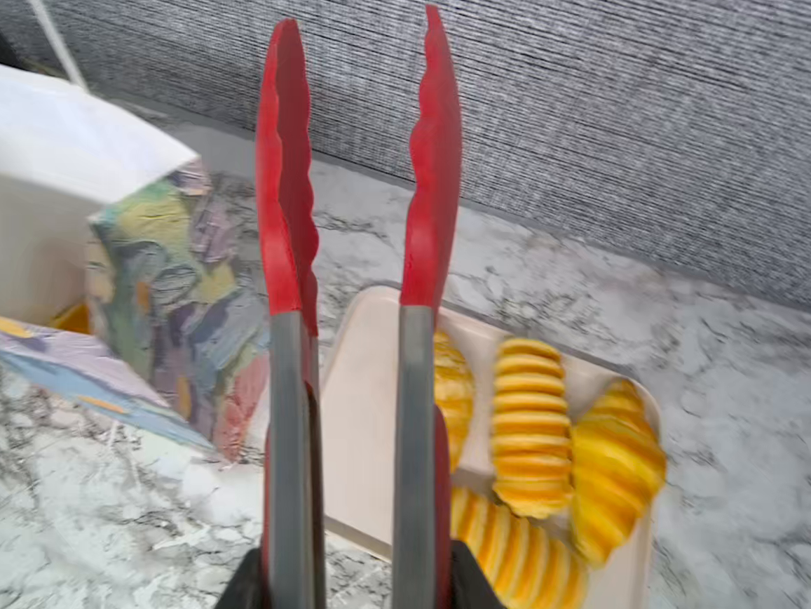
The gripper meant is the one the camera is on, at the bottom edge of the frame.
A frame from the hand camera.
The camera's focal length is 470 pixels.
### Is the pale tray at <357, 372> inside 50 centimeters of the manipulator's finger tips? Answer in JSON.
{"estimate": true}

